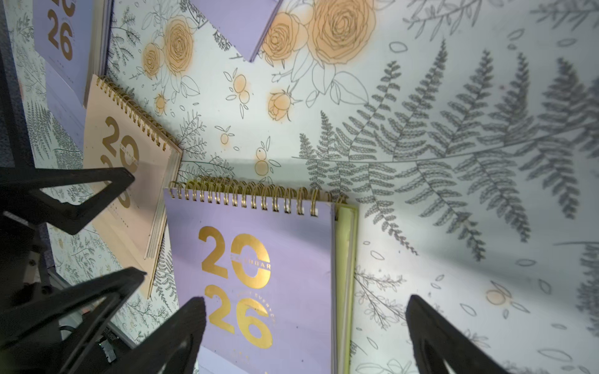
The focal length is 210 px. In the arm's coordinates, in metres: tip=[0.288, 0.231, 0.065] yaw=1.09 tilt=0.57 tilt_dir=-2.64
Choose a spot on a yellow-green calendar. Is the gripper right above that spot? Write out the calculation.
Yellow-green calendar: at (345, 259)
Going straight down, the gripper lands at: (324, 279)
Offset right in the picture ≈ 0.008 m
Offset up in the picture ≈ 0.008 m
Picture right, in the arm's axes = (cos(yaw), sin(yaw)) = (cos(1.09), sin(1.09)) = (0.462, 0.887)
Picture up, in the arm's axes = (-sin(yaw), cos(yaw)) = (-0.887, 0.462)
Move = offset right · picture right + offset up · picture up = 0.008 · (0.462, 0.887) + 0.008 · (-0.887, 0.462) = (-0.003, 0.011) m
New position = tip + move = (0.288, 0.231) + (-0.003, 0.011) = (0.285, 0.242) m
Length of the move = √((-0.003)² + 0.011²) = 0.011 m
Lined up (within 0.02 m)? 0.011 < 0.02, so yes
